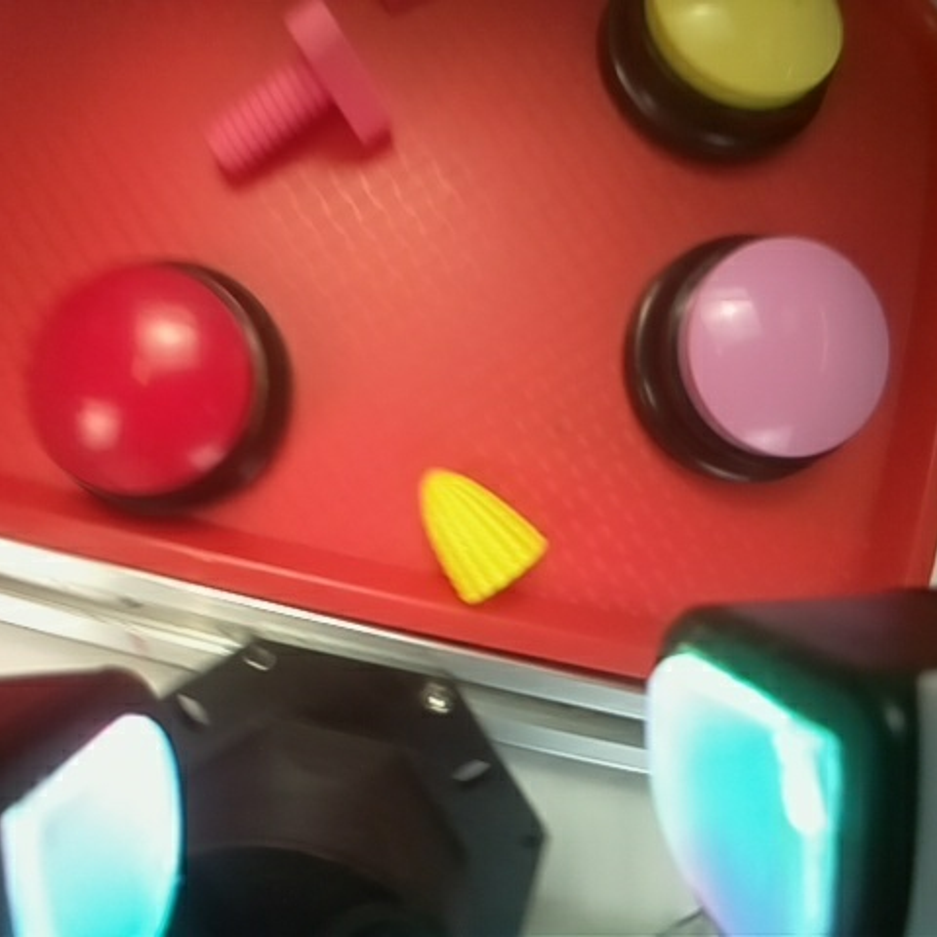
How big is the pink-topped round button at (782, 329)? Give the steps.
True size ≈ 7.6 cm
Edges: (782, 239), (782, 457)
Apparent size = 457 - 239 = 218 px
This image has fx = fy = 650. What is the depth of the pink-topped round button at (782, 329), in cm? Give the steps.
Depth = focal length · true size / apparent size = 650 · 7.6 / 218 = 22.7 cm
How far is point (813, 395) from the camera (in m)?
0.214
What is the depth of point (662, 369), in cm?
22.3
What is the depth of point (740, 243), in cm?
22.4
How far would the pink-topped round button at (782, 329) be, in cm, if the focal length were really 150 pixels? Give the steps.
Depth = focal length · true size / apparent size = 150 · 7.6 / 218 = 5.2 cm
